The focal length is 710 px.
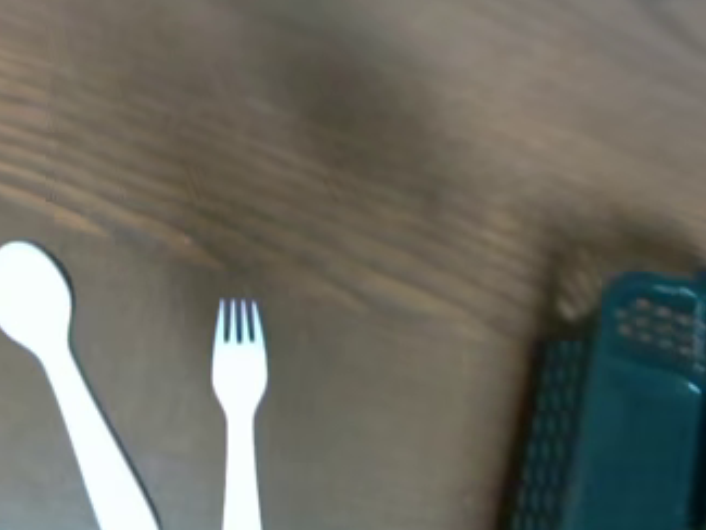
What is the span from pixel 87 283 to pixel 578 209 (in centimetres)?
26.8

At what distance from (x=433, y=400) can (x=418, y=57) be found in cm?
19.3

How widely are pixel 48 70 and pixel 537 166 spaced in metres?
0.267

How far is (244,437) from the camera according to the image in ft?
1.092

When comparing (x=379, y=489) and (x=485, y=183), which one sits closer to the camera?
(x=379, y=489)

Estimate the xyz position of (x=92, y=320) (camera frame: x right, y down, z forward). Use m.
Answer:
(-0.124, 0.027, 0.331)

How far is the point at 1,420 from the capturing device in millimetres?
310

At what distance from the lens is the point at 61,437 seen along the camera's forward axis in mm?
314

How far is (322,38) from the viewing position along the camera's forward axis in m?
0.398

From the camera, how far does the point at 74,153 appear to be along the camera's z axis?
0.350m

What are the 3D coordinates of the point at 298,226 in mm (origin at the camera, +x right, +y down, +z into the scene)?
(-28, -19, 367)

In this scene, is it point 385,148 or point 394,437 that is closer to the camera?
point 394,437

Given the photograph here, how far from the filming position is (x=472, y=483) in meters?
0.353

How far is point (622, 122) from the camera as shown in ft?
1.409

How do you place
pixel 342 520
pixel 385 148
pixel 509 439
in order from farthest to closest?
pixel 385 148, pixel 509 439, pixel 342 520

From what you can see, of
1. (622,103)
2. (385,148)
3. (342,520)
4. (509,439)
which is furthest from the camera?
(622,103)

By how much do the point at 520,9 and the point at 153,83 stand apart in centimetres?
21.9

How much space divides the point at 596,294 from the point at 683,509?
0.123 metres

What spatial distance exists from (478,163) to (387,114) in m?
0.058

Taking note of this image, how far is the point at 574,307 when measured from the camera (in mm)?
391

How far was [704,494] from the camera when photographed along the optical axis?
1.200 ft

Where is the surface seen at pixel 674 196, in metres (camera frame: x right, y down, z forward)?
(0.189, -0.040, 0.425)

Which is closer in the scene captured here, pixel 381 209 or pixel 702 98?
pixel 381 209
